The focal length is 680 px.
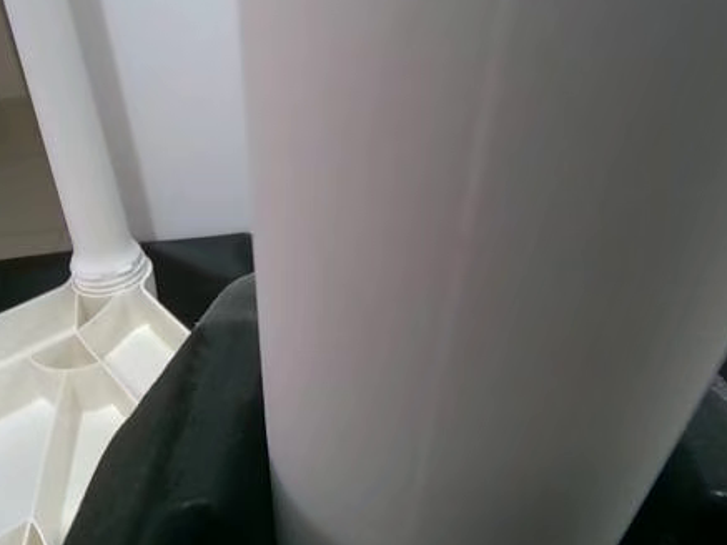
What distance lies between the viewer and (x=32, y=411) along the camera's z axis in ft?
1.460

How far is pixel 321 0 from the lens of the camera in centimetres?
4.6

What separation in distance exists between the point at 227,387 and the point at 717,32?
0.161 ft

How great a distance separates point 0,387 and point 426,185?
1.569ft

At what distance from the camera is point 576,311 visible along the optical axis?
52 mm

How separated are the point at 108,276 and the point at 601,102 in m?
0.519

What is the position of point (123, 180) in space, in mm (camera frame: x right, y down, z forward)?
(-208, -80, 572)

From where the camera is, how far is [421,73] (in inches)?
1.76

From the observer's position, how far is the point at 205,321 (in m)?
0.073

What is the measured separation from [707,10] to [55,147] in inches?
20.40

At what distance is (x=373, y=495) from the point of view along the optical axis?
55 millimetres

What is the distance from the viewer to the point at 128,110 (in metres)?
0.544

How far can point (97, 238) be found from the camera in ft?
1.700

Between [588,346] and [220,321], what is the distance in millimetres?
38

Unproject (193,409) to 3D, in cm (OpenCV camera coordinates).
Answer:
(-1.6, 1.3, 6.1)

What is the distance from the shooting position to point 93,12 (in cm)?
50.4

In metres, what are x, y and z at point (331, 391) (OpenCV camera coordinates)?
(-0.003, 0.010, 0.054)

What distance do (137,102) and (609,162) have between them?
0.553m
